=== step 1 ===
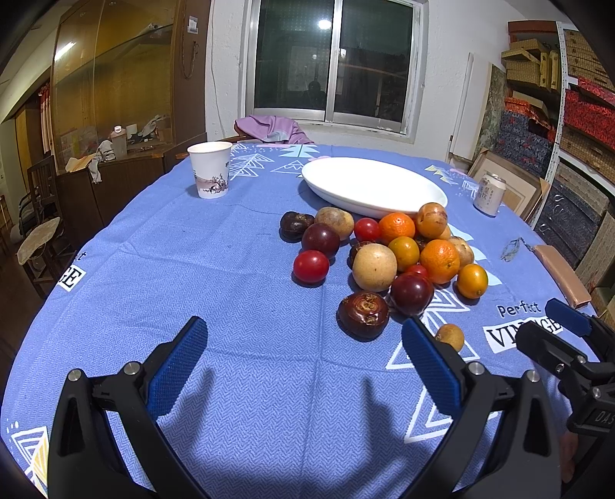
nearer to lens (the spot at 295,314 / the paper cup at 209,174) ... the spot at 295,314
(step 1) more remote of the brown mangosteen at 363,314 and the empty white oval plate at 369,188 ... the empty white oval plate
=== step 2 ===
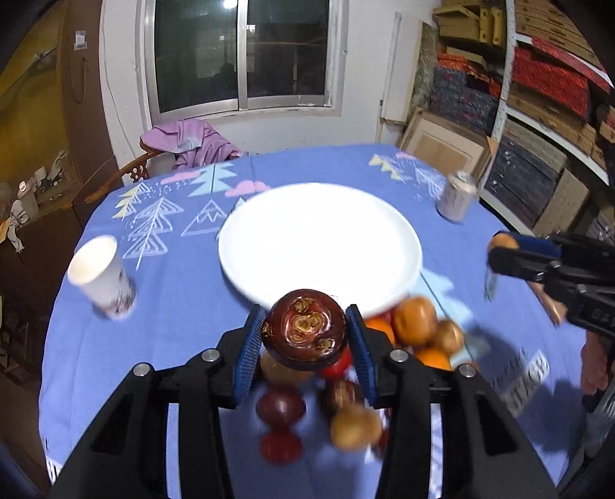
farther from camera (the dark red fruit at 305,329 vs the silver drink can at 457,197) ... the silver drink can
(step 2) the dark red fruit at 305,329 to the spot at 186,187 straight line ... 0.45 m
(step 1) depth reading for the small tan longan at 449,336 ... 0.15 m
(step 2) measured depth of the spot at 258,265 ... 0.28 m
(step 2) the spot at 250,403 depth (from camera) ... 0.17 m
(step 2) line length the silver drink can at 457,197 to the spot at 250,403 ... 0.45 m
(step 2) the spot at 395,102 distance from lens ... 1.26 m
